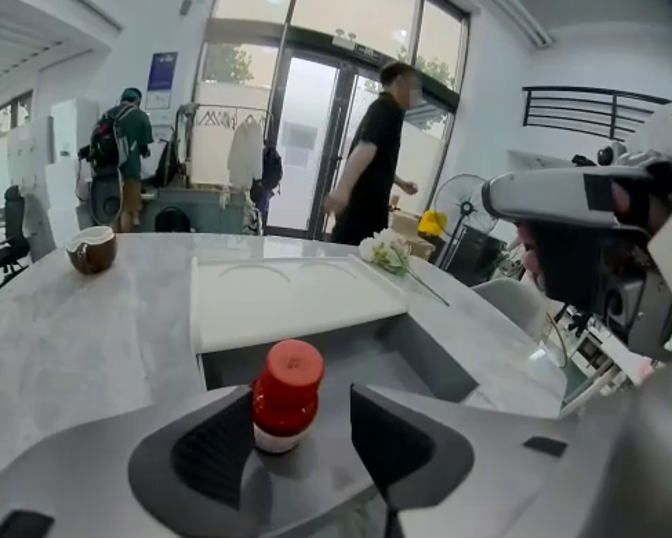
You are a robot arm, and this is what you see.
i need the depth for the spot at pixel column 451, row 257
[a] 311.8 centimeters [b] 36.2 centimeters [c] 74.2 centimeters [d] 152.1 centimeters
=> a
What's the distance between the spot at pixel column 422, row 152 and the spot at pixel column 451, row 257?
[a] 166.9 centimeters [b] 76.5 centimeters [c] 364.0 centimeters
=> a
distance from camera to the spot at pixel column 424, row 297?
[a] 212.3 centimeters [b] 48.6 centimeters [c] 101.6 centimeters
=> b
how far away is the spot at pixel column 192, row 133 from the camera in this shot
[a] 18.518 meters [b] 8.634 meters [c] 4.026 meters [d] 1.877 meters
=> d
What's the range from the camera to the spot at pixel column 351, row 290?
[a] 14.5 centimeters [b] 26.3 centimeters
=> b
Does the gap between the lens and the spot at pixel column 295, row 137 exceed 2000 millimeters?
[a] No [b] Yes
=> b
